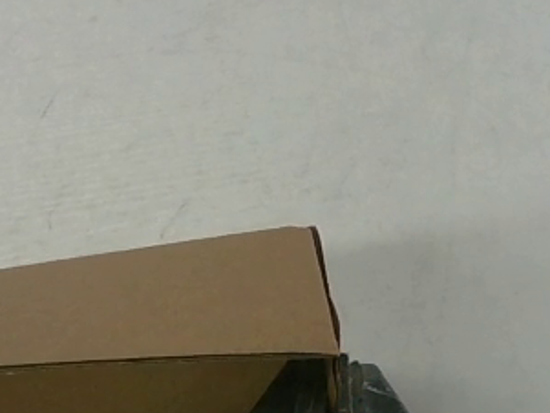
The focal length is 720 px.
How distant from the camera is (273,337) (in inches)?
4.54

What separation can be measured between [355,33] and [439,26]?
0.048 metres

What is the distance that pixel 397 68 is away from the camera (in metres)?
0.397

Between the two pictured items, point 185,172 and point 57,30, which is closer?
point 185,172

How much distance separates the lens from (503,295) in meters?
0.337

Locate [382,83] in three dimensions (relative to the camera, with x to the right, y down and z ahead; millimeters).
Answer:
(59, -67, 394)

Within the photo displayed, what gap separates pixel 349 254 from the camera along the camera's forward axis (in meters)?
0.352

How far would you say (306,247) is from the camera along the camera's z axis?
0.147 meters

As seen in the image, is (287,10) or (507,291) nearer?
(507,291)

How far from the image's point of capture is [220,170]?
1.238 feet

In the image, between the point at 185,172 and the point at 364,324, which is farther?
the point at 185,172

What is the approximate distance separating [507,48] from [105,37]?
0.738 feet

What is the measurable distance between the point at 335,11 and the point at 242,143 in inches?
3.89

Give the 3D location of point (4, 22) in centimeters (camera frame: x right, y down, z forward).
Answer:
(-15.2, -10.3, 42.7)

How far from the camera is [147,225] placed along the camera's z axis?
36.7 centimetres

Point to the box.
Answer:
(48, 307)

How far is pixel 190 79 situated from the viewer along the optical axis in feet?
1.322

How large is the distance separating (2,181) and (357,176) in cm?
18.2
